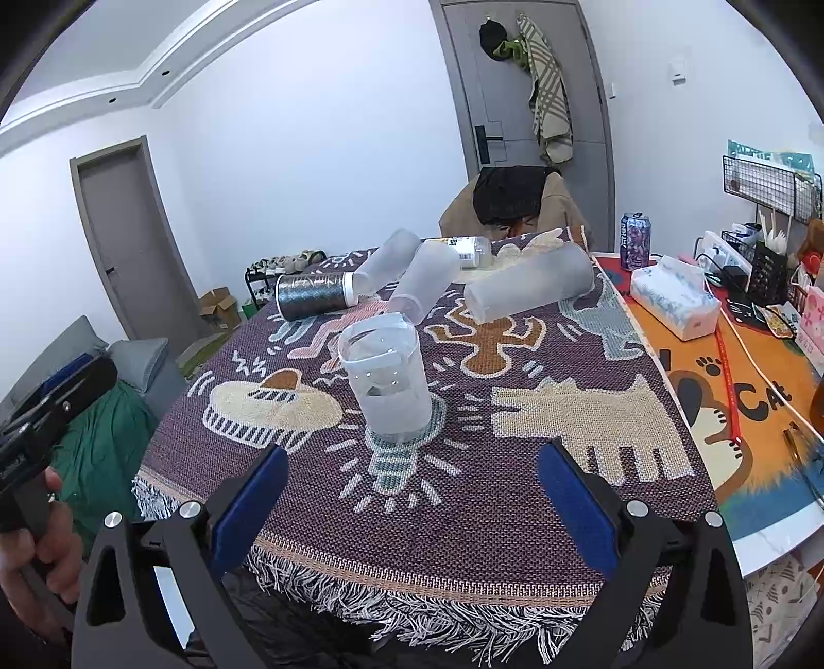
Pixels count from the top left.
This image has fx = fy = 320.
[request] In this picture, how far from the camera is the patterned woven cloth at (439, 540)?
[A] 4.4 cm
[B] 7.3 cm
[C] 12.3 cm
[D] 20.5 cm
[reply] D
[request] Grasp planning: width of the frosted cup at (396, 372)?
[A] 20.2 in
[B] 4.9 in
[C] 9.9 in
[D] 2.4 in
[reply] D
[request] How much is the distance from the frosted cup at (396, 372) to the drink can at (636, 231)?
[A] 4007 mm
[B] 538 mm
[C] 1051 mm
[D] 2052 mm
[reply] B
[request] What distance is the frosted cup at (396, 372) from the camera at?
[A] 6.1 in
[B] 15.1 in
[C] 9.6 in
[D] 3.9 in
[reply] C
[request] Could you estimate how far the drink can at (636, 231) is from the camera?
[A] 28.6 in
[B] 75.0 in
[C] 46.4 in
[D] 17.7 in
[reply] D
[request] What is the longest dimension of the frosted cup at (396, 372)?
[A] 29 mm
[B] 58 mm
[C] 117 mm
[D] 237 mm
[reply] C
